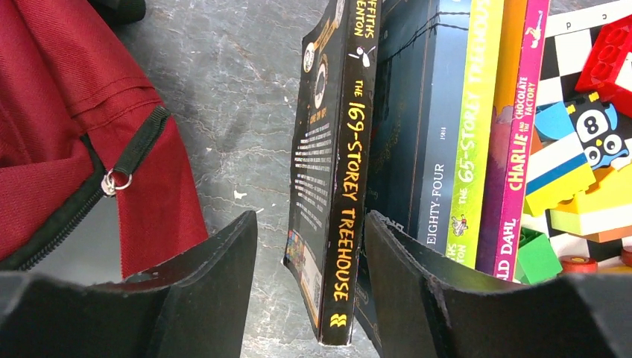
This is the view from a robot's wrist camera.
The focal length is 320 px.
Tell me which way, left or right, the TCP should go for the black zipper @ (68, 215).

It's left for the black zipper @ (68, 215).

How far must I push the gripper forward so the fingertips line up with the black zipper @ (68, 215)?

21 mm in the pointing direction.

